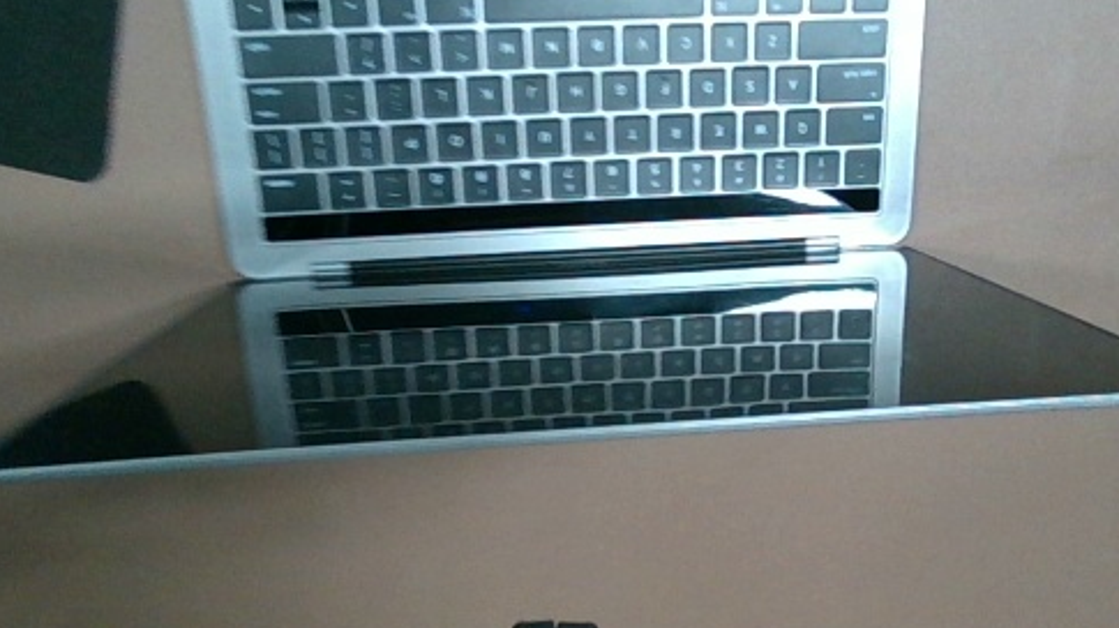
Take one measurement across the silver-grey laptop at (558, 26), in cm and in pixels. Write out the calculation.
Physical size ~ 30.1 cm
Edge pixels: (194, 26), (921, 26)
Size in pixels = 921 - 194 = 727 px
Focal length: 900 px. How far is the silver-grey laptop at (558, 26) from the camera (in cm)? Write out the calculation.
Depth = focal length * physical size / size in pixels = 900 * 30.1 / 727 = 37.3 cm
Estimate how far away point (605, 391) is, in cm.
26.5
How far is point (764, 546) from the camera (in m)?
0.457
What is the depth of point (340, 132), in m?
0.371
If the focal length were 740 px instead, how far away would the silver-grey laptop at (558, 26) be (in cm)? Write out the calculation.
Depth = focal length * physical size / size in pixels = 740 * 30.1 / 727 = 30.6 cm
